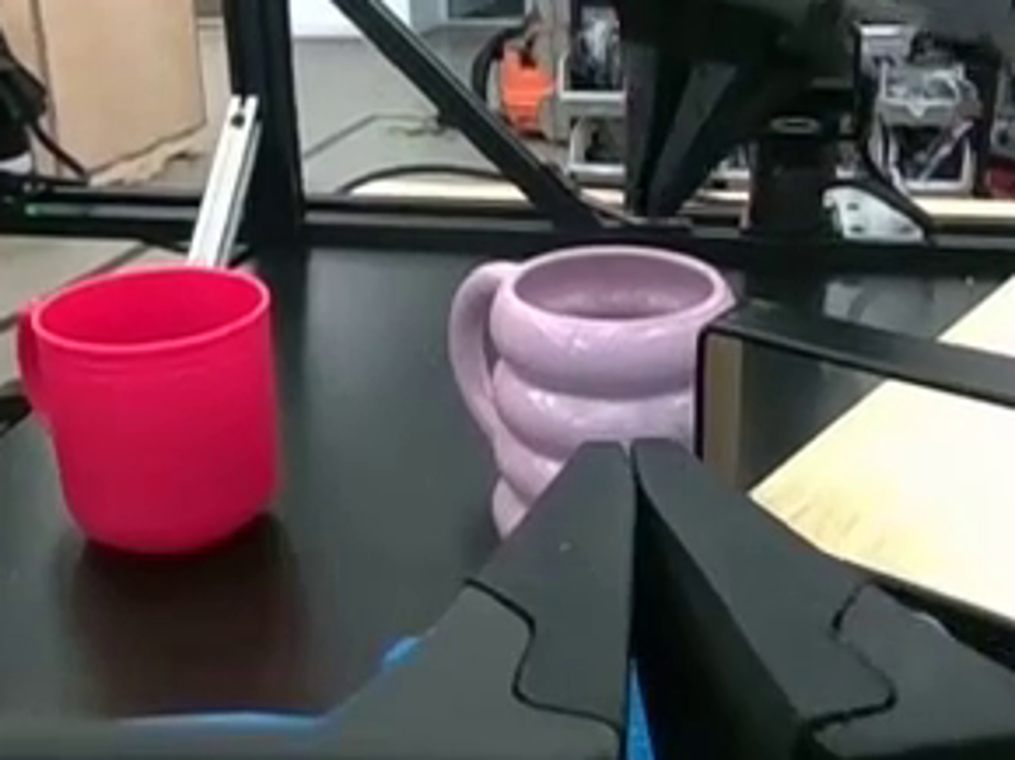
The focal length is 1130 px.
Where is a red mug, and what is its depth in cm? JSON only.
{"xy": [138, 411], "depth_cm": 40.0}
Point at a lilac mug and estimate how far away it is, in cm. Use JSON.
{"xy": [572, 337], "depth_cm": 37.2}
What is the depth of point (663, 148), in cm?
38.0
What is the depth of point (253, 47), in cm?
74.0
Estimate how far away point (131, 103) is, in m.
3.624
